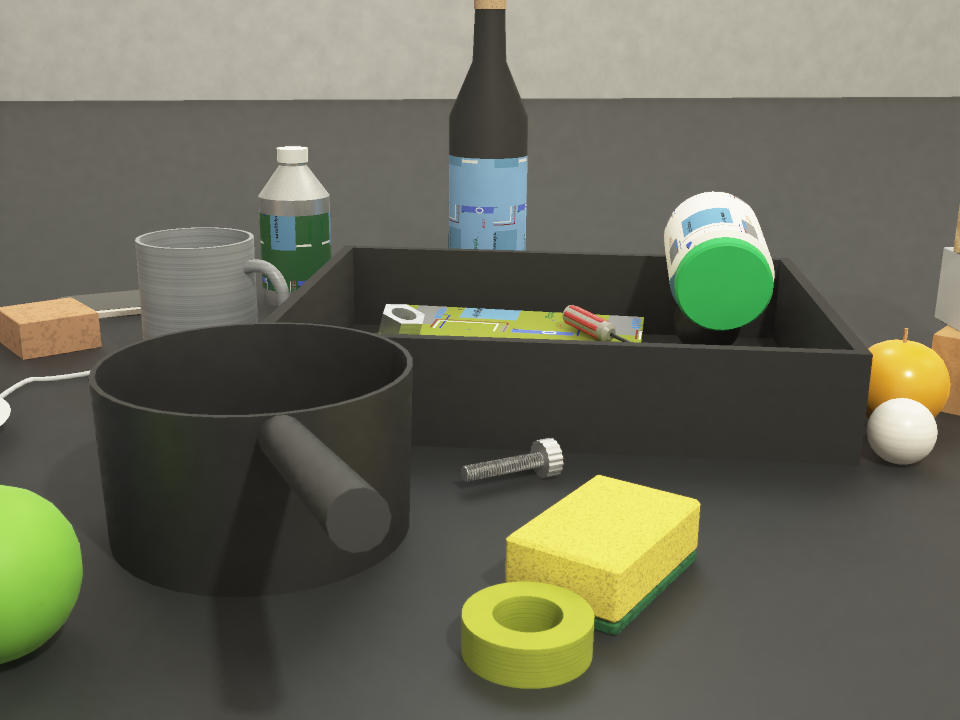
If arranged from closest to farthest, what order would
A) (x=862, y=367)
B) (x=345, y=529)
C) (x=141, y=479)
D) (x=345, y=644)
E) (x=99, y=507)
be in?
1. (x=345, y=529)
2. (x=345, y=644)
3. (x=141, y=479)
4. (x=99, y=507)
5. (x=862, y=367)

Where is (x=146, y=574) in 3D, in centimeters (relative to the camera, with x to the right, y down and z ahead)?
(-16.8, 10.8, 55.5)

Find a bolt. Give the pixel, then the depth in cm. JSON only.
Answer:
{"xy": [538, 461], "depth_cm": 68.3}

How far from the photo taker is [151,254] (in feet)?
2.745

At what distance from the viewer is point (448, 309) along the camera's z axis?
0.982 metres

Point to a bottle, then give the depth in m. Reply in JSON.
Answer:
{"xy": [293, 222], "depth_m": 1.070}

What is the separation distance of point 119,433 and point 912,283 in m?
0.958

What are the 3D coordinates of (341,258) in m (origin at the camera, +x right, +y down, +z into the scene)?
(-0.120, -0.088, 0.957)

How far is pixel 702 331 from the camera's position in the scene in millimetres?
913

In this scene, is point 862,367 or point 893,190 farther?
point 893,190

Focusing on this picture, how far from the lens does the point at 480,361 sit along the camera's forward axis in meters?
0.719

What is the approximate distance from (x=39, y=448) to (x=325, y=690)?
0.353 meters

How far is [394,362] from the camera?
634mm

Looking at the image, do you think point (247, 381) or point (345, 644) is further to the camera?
point (247, 381)

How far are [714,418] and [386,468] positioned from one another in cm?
24.8

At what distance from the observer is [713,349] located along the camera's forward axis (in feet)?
2.303

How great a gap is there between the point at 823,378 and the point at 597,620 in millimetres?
270

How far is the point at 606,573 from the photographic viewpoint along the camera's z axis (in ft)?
1.658

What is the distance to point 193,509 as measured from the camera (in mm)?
530
